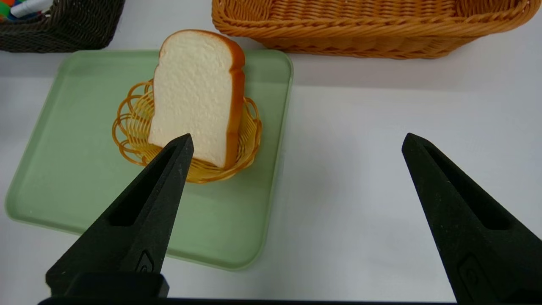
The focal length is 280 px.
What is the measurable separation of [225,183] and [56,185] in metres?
0.254

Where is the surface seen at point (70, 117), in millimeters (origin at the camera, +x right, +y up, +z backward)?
(-308, 56, -413)

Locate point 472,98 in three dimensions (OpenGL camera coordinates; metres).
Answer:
(0.213, 0.060, -0.290)

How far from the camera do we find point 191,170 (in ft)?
0.971

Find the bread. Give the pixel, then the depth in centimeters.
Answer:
(194,93), 28.6 centimeters

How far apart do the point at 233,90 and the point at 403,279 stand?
0.798 ft

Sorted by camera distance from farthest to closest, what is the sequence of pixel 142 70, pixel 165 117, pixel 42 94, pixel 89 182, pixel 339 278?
pixel 42 94
pixel 142 70
pixel 89 182
pixel 165 117
pixel 339 278

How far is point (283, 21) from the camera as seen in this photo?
0.876 ft

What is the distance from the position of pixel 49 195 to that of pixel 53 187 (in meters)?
0.012

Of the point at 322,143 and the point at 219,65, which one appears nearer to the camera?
the point at 219,65

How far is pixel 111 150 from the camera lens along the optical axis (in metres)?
0.377

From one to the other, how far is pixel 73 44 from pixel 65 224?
0.268 metres

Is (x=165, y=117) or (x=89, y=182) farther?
(x=89, y=182)

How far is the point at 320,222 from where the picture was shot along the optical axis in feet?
0.946

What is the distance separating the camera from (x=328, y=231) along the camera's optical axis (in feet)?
0.930

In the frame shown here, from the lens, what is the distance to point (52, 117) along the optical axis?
0.421 m

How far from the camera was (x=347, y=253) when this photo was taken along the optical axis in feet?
0.898

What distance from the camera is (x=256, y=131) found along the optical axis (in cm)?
28.9
